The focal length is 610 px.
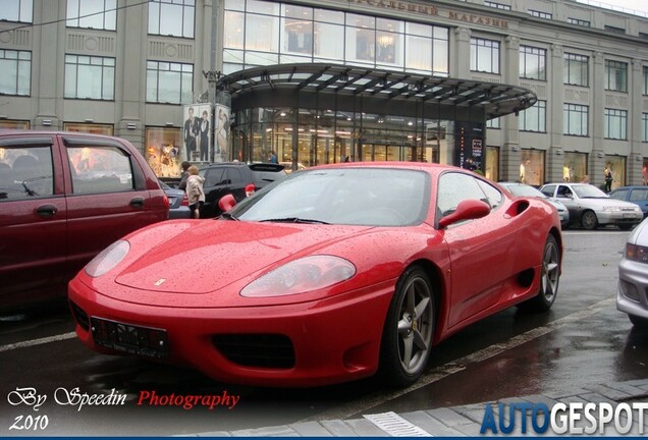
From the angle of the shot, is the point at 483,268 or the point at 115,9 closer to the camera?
the point at 483,268

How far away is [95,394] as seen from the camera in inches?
131

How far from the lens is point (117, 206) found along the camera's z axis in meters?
5.53

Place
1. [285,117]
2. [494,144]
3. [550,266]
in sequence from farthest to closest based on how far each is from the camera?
[494,144] > [285,117] > [550,266]

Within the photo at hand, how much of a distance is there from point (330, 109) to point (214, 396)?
2766 cm

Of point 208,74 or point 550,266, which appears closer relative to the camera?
point 550,266

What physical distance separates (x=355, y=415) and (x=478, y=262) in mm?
1629

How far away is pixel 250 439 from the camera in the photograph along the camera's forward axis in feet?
8.76

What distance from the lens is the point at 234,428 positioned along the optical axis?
289 cm

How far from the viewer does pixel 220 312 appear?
2926mm

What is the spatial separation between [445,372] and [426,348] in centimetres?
26

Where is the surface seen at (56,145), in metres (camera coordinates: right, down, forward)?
(-2.30, -0.64, 5.26)

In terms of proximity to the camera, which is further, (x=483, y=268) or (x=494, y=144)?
(x=494, y=144)

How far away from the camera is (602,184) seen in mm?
40219

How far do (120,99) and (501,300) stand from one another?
95.9ft

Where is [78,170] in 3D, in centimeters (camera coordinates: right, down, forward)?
(-215, -43, 538)

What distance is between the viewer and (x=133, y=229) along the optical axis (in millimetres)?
5641

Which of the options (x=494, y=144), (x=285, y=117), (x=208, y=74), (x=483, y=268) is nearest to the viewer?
(x=483, y=268)

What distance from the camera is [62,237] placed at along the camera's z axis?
16.7 ft

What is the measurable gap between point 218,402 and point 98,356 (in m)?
1.28

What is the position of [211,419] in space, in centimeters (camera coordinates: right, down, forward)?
(-55, 98, 301)

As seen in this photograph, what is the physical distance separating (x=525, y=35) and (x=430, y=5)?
7.70 meters

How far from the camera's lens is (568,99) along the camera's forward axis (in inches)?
1636
